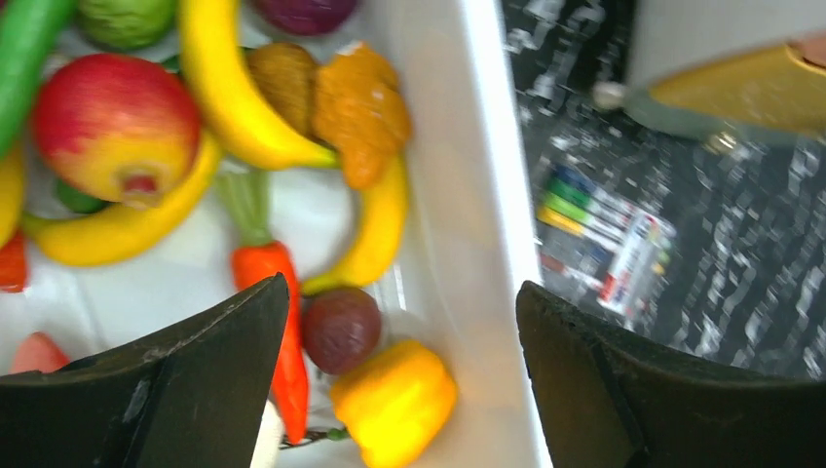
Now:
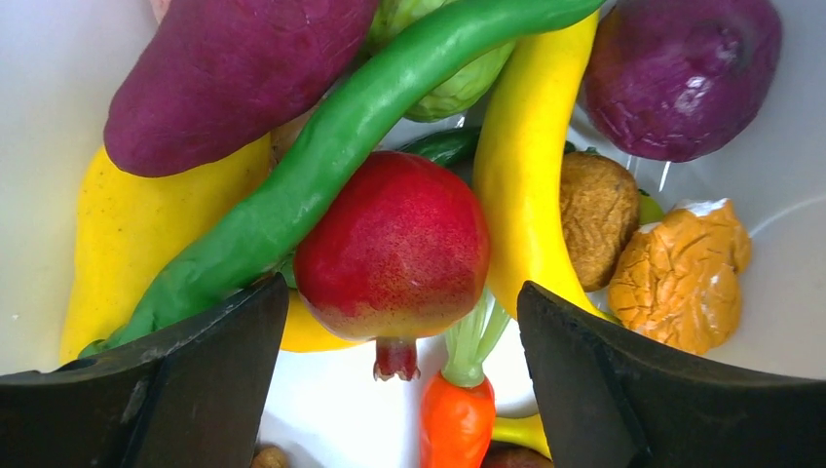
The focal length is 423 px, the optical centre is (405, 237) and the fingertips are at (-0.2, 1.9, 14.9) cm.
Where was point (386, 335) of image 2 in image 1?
[117, 162]
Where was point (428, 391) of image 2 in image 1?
[232, 261]
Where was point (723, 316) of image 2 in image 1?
[393, 118]
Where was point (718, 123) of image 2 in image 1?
out of view
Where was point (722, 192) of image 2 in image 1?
[362, 37]
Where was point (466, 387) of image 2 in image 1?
[257, 246]
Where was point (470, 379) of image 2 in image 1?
[258, 239]
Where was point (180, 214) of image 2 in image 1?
out of view
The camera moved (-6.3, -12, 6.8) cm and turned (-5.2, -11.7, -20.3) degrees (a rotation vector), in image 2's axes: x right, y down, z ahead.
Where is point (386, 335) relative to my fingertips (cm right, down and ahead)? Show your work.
Match in image 1: (117, 162)
Lens distortion: small
Without the rotation = (117, 162) rotated by (5.2, 11.7, 20.3) degrees = (267, 57)
Disparity in y = 57 − 335 = -278 px
Pixels from centre = 57 − 237 = -180 px
Depth = (focal length × move down − pixels from centre × move ahead) / disparity = (423 × (-12) − (-180) × 6.8) / (-278) = (-5076 − (-1224)) / (-278) = -3852 / (-278) = 13.9 cm
Right of the camera = (x − centre x) × depth / focal length = (386 − 405) × 13.9 / 423 = -0.6 cm
Down from the camera = (y − centre y) × depth / focal length = (335 − 237) × 13.9 / 423 = 3.2 cm
From the fingertips = (right, down, depth) − fingertips = (-0.6, 3.2, 13.9) − (-0.2, 1.9, 14.9) = (-0.4, 1.3, -1.0) cm
Is that point where the fingertips would close? yes
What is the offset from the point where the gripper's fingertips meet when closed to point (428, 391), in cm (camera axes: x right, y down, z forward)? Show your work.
Match in image 1: (232, 261)
Lens distortion: small
Without the rotation = (232, 261) rotated by (5.2, 11.7, 20.3) degrees = (333, 179)
Disparity in y = 179 − 391 = -212 px
Pixels from centre = 179 − 237 = -58 px
Depth = (focal length × move down − pixels from centre × move ahead) / disparity = (423 × (-12) − (-58) × 6.8) / (-212) = (-5076 − (-394.4)) / (-212) = -4681.6 / (-212) = 22.1 cm
Right of the camera = (x − centre x) × depth / focal length = (428 − 405) × 22.1 / 423 = 1.2 cm
Down from the camera = (y − centre y) × depth / focal length = (391 − 237) × 22.1 / 423 = 8.0 cm
From the fingertips = (right, down, depth) − fingertips = (1.2, 8.0, 22.1) − (-0.2, 1.9, 14.9) = (1.4, 6.1, 7.2) cm
Is that point where the fingertips would close? no
